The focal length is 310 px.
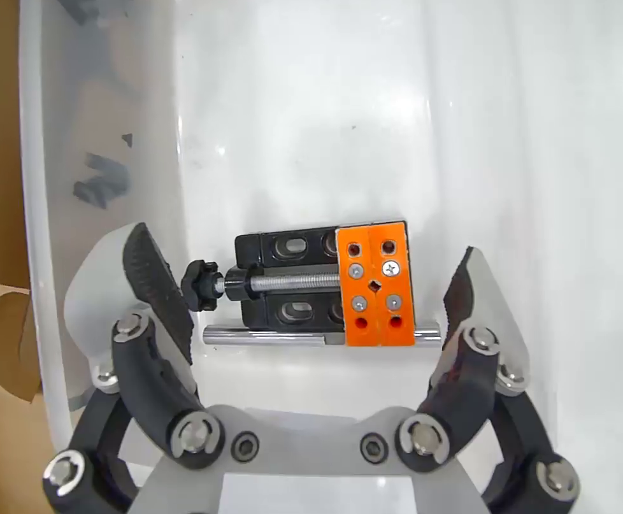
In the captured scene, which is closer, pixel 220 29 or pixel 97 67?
pixel 97 67

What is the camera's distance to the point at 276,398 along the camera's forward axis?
210 mm

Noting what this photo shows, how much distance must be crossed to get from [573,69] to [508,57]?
3.5cm

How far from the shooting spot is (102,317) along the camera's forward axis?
0.081 metres

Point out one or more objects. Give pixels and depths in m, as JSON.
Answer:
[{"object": "steel guide rod", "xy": [269, 334], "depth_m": 0.196}, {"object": "screw knob", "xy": [199, 284], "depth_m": 0.185}, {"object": "translucent plastic tray", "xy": [34, 147], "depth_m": 0.130}]

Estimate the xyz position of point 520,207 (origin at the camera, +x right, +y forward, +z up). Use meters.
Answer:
(0.117, 0.166, 0.027)

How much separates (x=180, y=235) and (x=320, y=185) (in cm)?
10.7

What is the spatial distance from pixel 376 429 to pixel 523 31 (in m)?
0.214

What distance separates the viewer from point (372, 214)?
18.5cm

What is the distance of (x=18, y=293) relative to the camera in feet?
0.514

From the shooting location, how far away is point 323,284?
0.550 feet

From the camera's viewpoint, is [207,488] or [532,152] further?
[532,152]

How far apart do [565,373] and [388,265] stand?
0.416 ft

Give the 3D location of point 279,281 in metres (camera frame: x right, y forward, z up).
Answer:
(-0.018, 0.175, -0.014)

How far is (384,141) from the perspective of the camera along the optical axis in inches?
7.05

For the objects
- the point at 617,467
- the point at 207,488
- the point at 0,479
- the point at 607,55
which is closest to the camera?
the point at 207,488

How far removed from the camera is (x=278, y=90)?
19.0cm

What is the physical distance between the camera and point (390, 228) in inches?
5.52
